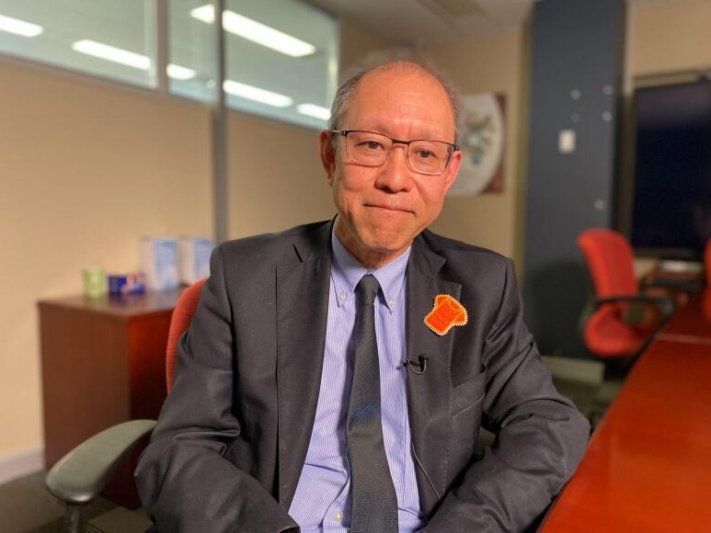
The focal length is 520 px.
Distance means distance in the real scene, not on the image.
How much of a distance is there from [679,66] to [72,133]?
3759 millimetres

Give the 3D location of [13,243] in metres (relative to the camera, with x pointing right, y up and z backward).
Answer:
(-1.40, 0.09, -2.10)

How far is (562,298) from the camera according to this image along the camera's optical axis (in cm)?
371

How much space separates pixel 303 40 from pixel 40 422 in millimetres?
2777

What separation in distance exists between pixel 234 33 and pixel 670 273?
10.2 ft

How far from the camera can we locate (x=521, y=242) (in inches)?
162

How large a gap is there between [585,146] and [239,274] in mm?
3188

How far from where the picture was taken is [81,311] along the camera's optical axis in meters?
2.01

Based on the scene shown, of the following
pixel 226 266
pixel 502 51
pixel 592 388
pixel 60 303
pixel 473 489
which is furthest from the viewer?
pixel 502 51

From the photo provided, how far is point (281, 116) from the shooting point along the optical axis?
337 centimetres

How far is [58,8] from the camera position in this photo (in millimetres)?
2234

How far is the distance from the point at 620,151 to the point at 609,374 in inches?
81.8

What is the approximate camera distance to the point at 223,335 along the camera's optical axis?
0.97 m

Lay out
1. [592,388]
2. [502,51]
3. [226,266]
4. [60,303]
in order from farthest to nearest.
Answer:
[502,51] → [592,388] → [60,303] → [226,266]

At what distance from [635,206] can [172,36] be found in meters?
3.11

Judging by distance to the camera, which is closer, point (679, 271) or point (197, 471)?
point (197, 471)

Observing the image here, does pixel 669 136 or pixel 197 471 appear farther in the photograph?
pixel 669 136

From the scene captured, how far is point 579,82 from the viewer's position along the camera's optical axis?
349cm

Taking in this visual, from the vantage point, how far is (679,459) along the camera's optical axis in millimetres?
816

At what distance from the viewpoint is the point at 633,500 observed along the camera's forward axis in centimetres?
70

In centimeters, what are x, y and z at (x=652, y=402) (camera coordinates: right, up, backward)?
(60, -28, -104)

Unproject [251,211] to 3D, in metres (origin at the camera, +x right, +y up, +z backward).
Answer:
(-0.65, 0.34, -3.21)

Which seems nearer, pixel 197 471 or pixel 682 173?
pixel 197 471
